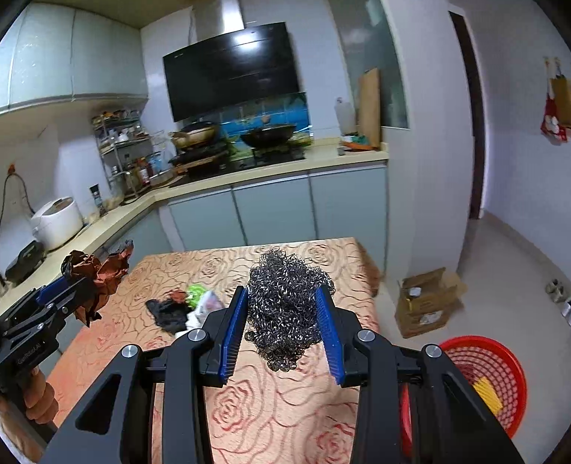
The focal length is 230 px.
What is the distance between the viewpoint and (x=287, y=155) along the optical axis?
1.158 metres

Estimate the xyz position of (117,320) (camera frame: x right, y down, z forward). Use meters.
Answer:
(-0.383, 0.201, 0.389)

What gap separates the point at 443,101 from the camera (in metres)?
0.586

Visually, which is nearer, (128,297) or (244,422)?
(244,422)

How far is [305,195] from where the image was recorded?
1049 millimetres

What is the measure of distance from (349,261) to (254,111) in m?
1.284

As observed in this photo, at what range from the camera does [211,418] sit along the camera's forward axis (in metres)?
0.208

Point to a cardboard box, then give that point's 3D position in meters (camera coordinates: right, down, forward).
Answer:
[425, 301], at (0.606, 0.298, 0.821)

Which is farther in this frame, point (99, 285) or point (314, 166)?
point (314, 166)

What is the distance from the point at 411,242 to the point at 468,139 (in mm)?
514

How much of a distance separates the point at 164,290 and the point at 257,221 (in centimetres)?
68.0

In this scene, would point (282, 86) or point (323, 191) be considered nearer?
point (323, 191)

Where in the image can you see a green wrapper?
(196, 290)

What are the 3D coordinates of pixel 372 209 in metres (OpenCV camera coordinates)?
(0.432, -0.113, 1.073)

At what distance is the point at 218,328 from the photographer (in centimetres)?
8.1

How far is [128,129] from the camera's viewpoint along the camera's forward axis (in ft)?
3.716

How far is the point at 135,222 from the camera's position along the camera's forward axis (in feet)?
2.915

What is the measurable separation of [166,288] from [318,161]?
79.4cm

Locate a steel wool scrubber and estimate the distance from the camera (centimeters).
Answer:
(284, 313), 10.3 centimeters

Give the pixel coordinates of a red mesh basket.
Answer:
(500, 368)

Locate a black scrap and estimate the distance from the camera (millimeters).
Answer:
[169,313], 341 millimeters

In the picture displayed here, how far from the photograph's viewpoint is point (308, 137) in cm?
141.6
